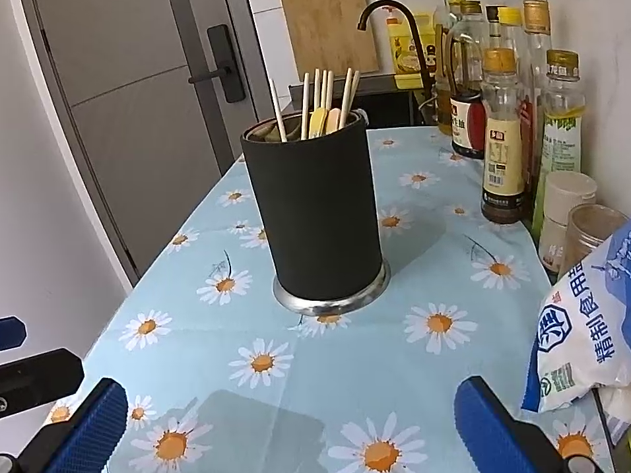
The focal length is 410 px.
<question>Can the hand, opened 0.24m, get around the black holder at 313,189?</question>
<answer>Yes.</answer>
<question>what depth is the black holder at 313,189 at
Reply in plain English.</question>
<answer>It's roughly 0.313m from the lens.</answer>
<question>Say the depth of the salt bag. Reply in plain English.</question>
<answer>It's 0.209m away.</answer>
